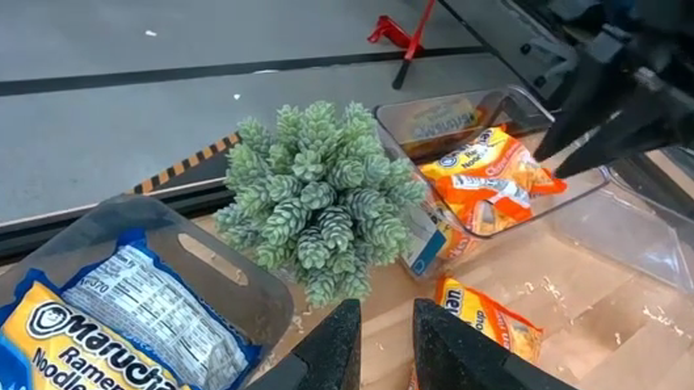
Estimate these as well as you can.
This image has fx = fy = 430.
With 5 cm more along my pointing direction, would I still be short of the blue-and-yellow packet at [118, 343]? yes
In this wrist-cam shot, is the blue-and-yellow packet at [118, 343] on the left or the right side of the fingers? left
